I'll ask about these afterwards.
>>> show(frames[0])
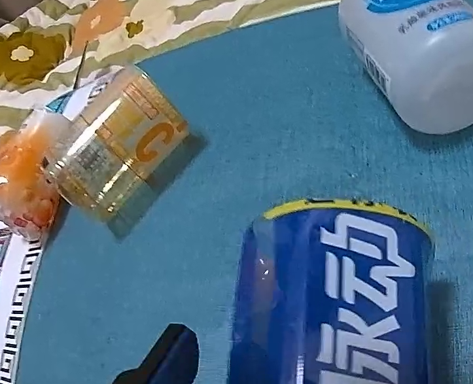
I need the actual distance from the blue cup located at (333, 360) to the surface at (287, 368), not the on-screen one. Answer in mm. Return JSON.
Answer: {"result_mm": 11}
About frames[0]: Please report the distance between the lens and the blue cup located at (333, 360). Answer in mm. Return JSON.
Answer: {"result_mm": 81}
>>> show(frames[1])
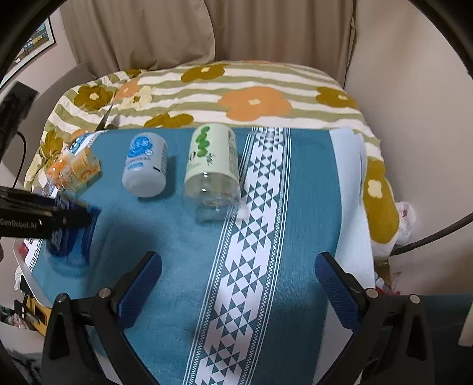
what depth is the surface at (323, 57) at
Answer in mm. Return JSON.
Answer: {"result_mm": 851}
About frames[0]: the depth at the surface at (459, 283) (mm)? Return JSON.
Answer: {"result_mm": 130}
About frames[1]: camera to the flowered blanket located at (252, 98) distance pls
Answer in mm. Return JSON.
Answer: {"result_mm": 652}
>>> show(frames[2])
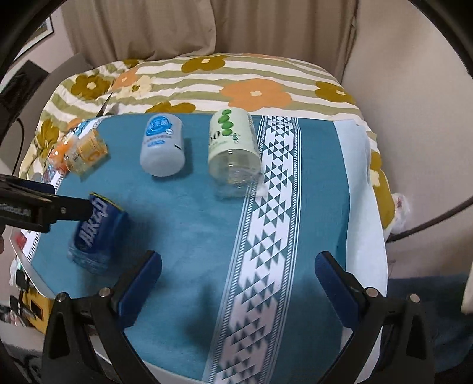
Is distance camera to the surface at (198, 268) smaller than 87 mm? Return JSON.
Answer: {"result": false}
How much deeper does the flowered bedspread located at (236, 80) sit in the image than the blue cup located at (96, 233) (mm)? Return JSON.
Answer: {"result_mm": 541}
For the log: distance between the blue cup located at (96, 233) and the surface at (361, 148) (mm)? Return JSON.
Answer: {"result_mm": 355}
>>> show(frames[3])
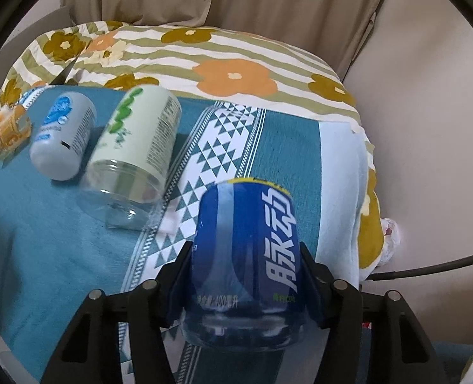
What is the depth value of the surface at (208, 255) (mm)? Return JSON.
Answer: {"result_mm": 87}
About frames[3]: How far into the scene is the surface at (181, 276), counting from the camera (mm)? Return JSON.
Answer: {"result_mm": 82}
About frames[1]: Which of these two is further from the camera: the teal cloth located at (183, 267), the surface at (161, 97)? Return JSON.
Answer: {"result": "surface at (161, 97)"}
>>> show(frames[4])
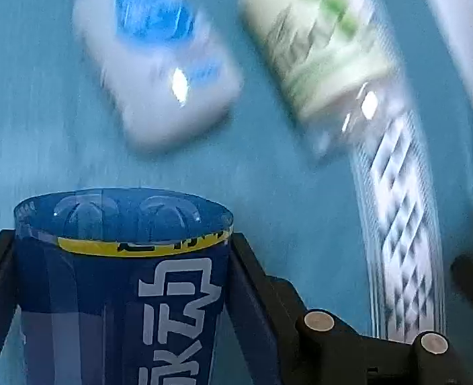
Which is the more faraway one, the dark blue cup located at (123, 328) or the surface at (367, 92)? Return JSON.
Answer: {"result": "surface at (367, 92)"}
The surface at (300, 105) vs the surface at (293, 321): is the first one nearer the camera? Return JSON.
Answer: {"result": false}
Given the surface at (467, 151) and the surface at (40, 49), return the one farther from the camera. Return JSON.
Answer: {"result": "surface at (467, 151)"}
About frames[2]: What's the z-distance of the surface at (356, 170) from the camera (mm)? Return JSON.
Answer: {"result_mm": 204}
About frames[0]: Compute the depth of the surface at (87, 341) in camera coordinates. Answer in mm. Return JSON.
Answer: {"result_mm": 205}
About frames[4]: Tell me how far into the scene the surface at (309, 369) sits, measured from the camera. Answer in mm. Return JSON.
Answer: {"result_mm": 78}
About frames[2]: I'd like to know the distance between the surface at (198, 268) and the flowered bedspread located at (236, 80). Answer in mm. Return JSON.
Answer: {"result_mm": 797}
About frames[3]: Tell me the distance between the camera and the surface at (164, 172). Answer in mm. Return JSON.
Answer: {"result_mm": 127}
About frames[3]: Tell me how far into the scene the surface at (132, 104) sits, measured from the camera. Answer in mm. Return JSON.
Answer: {"result_mm": 121}
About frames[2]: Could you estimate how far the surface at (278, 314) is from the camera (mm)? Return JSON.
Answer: {"result_mm": 158}
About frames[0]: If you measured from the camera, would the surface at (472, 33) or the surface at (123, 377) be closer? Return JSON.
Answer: {"result": "surface at (123, 377)"}
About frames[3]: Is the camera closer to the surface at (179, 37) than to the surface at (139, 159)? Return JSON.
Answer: {"result": false}
